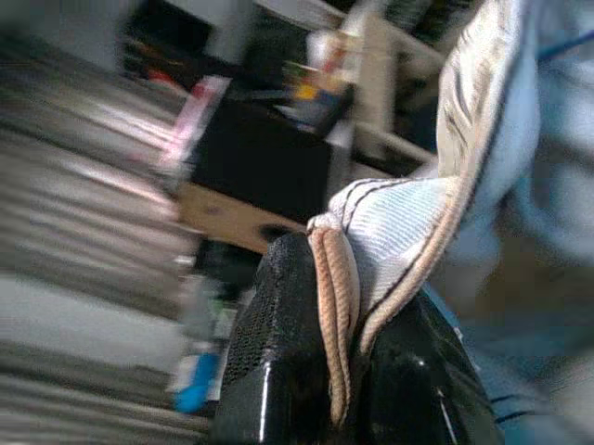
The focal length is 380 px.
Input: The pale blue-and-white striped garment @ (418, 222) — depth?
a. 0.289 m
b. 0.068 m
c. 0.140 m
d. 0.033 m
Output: b.
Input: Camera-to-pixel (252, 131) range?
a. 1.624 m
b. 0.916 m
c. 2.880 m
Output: b.
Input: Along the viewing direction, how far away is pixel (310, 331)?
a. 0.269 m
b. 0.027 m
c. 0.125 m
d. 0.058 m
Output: d.
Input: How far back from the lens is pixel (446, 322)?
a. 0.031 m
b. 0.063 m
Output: b.
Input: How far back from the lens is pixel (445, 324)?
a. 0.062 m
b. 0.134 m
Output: a.
